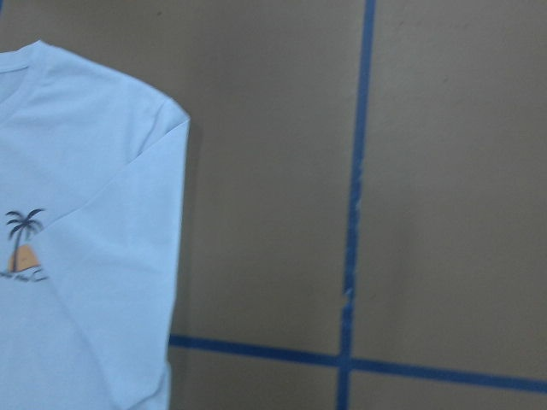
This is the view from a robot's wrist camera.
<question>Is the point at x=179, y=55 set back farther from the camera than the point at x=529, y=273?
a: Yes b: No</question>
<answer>a</answer>
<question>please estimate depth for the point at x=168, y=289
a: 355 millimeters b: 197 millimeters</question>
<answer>a</answer>
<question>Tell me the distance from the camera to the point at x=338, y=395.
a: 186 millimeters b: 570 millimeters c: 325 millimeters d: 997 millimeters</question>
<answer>c</answer>
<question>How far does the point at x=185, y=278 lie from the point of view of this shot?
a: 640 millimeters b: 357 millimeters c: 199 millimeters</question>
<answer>b</answer>
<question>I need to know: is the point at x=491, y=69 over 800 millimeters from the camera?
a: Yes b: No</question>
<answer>b</answer>
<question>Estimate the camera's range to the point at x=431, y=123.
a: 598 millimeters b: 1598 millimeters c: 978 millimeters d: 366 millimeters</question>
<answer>d</answer>
